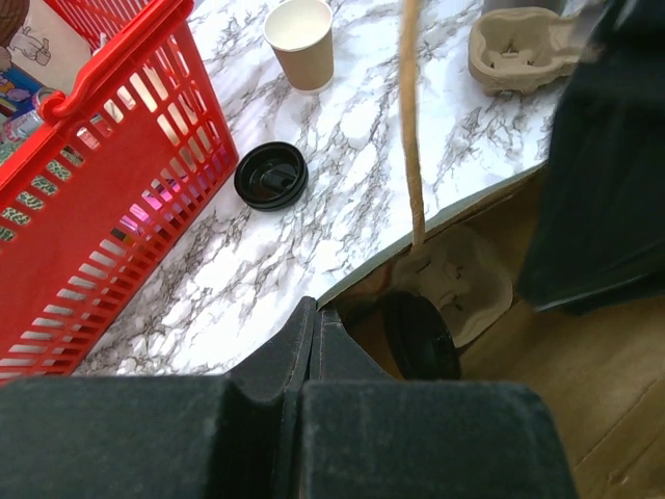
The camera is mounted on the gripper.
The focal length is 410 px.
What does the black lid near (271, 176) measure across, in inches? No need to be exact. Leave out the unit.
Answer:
3
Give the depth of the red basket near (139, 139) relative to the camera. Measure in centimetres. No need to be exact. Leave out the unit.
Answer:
37
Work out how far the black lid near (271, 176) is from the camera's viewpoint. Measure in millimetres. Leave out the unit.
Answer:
506
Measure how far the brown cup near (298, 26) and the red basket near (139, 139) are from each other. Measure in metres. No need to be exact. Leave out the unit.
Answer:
0.26
